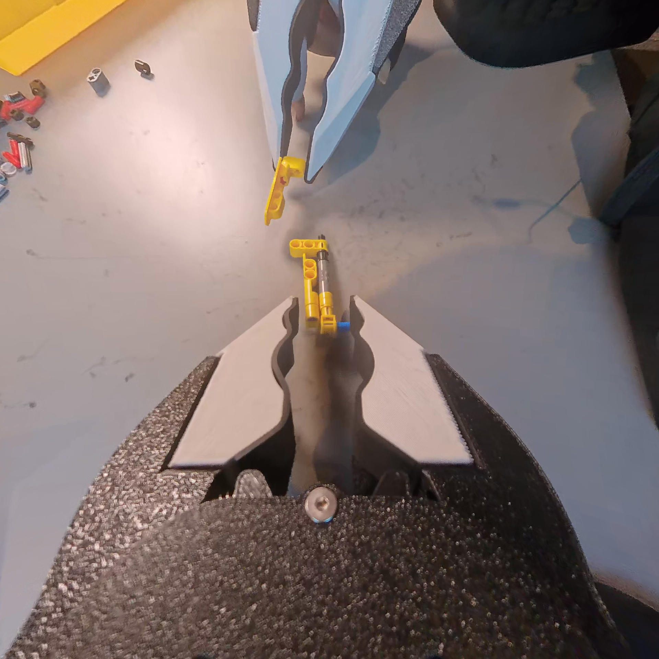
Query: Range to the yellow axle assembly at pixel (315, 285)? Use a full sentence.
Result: In this image, the depth of the yellow axle assembly at pixel (315, 285) is roughly 15.6 centimeters.
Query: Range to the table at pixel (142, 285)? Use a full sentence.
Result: In this image, the depth of the table at pixel (142, 285) is roughly 17.0 centimeters.
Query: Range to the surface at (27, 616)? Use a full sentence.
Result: In this image, the depth of the surface at (27, 616) is roughly 12.2 centimeters.
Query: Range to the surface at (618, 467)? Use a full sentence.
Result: In this image, the depth of the surface at (618, 467) is roughly 13.8 centimeters.
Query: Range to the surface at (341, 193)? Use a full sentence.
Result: In this image, the depth of the surface at (341, 193) is roughly 19.0 centimeters.
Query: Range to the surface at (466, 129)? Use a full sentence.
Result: In this image, the depth of the surface at (466, 129) is roughly 20.6 centimeters.
